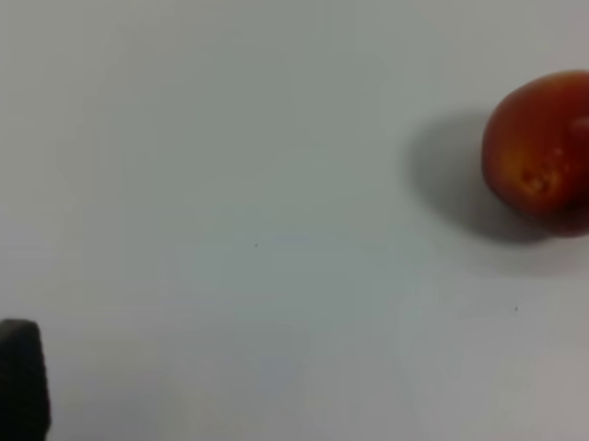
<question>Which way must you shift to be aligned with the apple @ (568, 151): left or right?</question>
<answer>right</answer>
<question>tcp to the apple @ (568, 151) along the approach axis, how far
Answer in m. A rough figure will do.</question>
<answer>0.19</answer>
